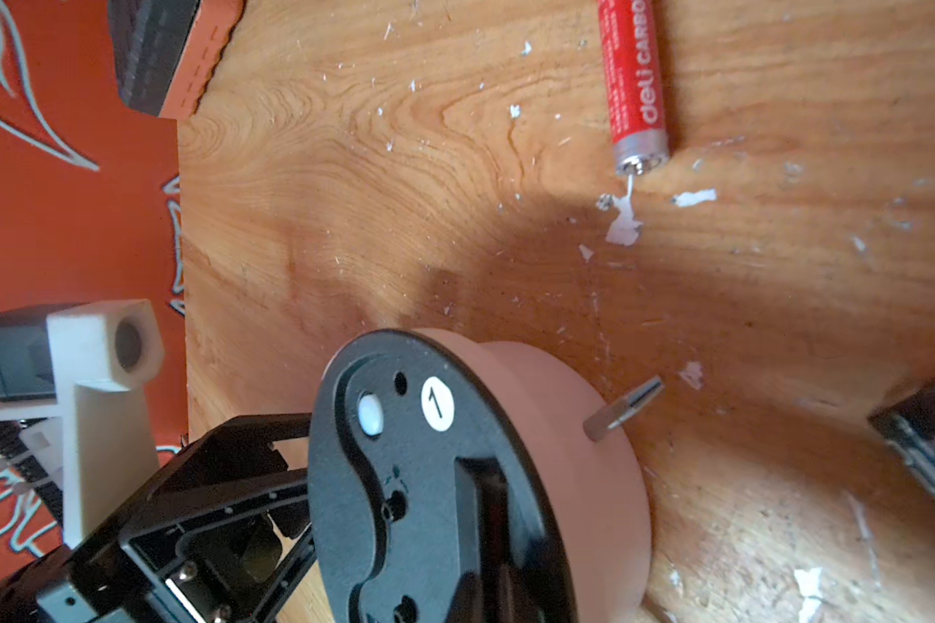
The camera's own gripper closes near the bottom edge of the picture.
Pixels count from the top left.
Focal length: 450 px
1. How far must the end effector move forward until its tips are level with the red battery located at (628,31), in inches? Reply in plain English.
About 2.8 inches.
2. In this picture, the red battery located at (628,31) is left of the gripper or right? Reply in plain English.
Right, no doubt.
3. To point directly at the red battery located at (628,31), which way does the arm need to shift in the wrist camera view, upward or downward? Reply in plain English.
Move the hand up.
